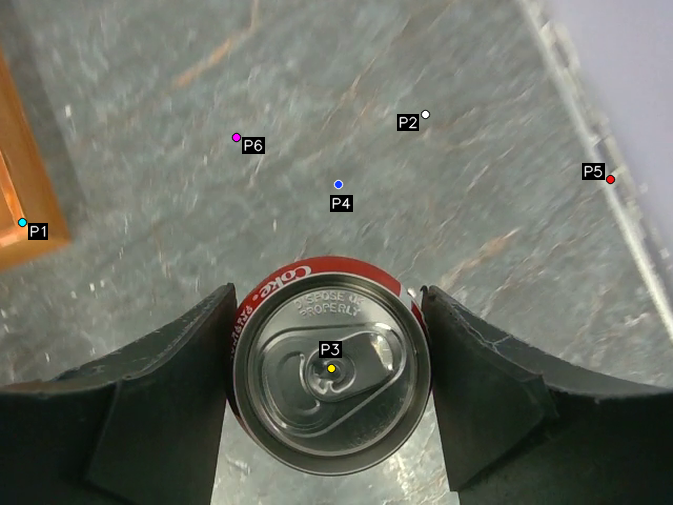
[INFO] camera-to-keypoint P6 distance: 0.308 metres
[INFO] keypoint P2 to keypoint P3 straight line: 0.265 metres
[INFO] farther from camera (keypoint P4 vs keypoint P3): Keypoint P4
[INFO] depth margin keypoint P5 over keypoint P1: 0.089 metres
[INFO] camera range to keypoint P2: 0.323 metres
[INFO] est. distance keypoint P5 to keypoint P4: 0.224 metres
